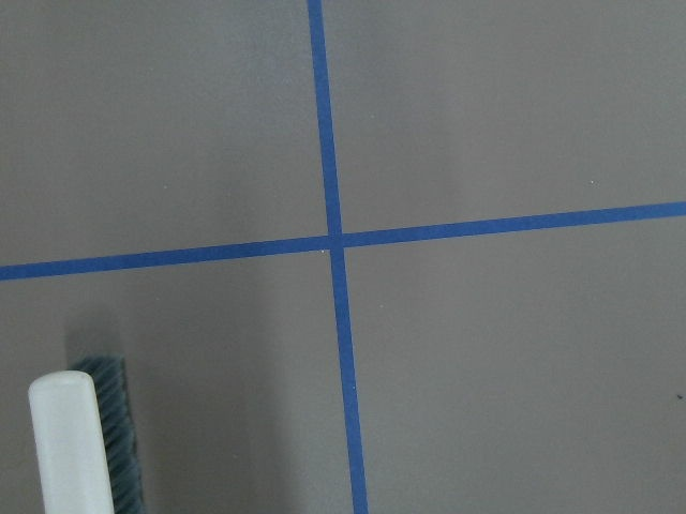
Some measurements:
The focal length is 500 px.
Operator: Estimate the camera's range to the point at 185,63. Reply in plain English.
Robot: Measured from the camera, the point at 185,63 is 35 cm away.
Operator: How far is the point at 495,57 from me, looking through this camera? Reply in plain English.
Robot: The point at 495,57 has a depth from the camera of 35 cm.
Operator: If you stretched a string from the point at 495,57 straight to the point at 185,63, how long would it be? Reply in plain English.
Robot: The vector from the point at 495,57 to the point at 185,63 has a length of 22 cm.
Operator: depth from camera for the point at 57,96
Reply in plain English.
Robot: The depth of the point at 57,96 is 35 cm.
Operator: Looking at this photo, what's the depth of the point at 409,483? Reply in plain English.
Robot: Seen from the camera, the point at 409,483 lies at a depth of 34 cm.
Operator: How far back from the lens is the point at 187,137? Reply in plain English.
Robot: The estimated depth of the point at 187,137 from the camera is 35 cm.
